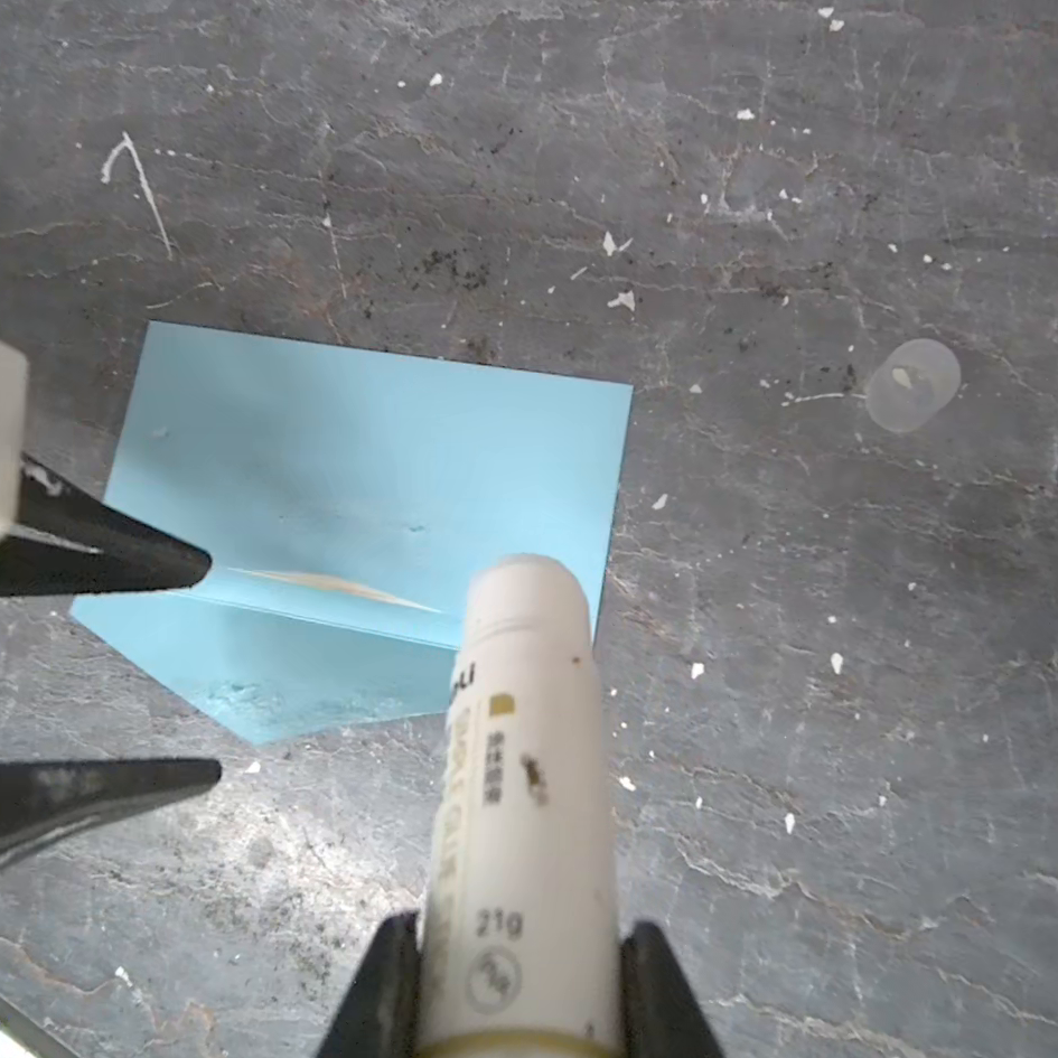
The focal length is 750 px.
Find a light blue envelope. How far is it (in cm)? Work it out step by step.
Location: (354, 476)
Edges: (322, 728), (372, 352)
Span in pixels = sqrt((372 - 322)**2 + (728 - 352)**2) = 379 px
Real span ~ 14.8 cm
Depth = focal length * real span / span in pixels = 750 * 14.8 / 379 = 29.3 cm
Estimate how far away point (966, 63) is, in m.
0.305
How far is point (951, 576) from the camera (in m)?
0.276
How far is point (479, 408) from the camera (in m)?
0.312
